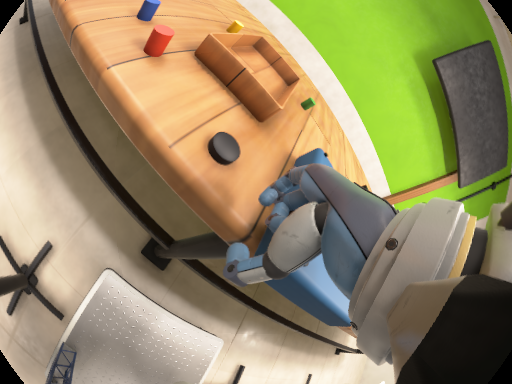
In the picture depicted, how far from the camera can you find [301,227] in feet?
0.257

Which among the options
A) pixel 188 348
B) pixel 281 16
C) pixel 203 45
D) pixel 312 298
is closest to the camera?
pixel 312 298

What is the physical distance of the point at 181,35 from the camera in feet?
0.658

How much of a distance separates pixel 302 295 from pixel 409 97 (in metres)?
2.033

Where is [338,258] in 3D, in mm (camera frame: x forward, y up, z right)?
(60, -25, 31)

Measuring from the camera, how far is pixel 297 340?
3.786 ft

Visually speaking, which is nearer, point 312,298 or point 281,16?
point 312,298

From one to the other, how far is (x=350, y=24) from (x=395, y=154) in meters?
1.433

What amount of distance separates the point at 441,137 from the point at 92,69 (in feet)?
8.144

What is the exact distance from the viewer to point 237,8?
1.600 feet

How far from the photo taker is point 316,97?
66.7 centimetres

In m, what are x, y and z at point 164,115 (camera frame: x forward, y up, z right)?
(0.152, 0.075, -0.090)

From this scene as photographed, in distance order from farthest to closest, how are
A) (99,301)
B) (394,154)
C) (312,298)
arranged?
1. (394,154)
2. (99,301)
3. (312,298)

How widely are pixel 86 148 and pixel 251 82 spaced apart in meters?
0.585

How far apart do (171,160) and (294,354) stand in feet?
5.673

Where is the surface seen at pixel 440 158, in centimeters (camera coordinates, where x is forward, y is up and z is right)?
(128.8, 38.7, 213.4)

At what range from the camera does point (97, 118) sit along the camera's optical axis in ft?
2.113

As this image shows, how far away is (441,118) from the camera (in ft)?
3.456

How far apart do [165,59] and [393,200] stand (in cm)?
254.5

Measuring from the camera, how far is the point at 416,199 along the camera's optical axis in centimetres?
173.9

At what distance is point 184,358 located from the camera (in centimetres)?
47.0

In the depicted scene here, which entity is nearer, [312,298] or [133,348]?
[312,298]

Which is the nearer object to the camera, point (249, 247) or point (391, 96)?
point (249, 247)
